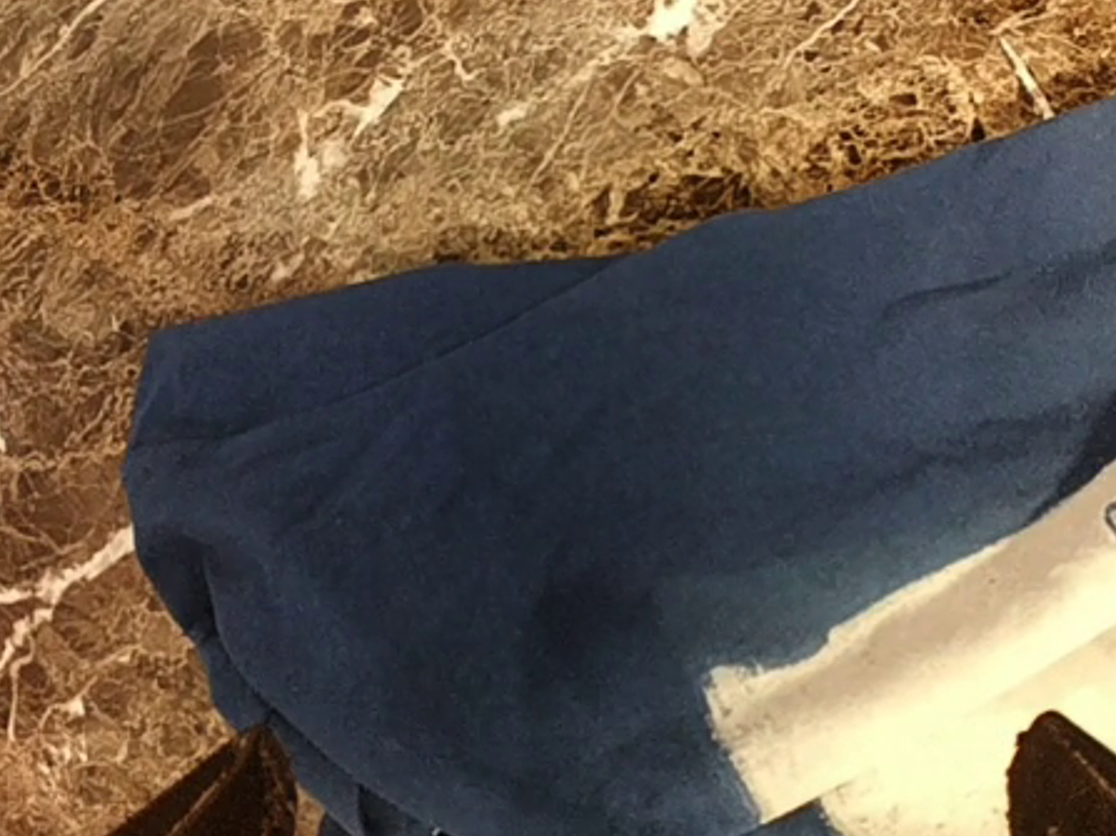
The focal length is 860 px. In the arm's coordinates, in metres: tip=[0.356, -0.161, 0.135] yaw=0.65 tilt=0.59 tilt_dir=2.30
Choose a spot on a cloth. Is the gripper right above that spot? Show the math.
Cloth: pixel (652, 585)
Spot straight below the gripper: (671, 666)
Offset right in the image ~ -0.004 m
Offset up in the image ~ 0.015 m
Image right, in the arm's axes = (cos(yaw), sin(yaw)) = (cos(0.65), sin(0.65)) = (0.796, 0.605)
Image up, in the arm's axes = (-sin(yaw), cos(yaw)) = (-0.605, 0.796)
Move = offset right * image right + offset up * image up = -0.004 * (0.796, 0.605) + 0.015 * (-0.605, 0.796) = (-0.012, 0.010) m
Goal = tip + move = (0.356, -0.161) + (-0.012, 0.010) = (0.344, -0.151) m
Length of the move = sqrt((-0.012)**2 + 0.010**2) = 0.016 m
Lined up (within 0.02 m)? 0.016 < 0.02, so yes
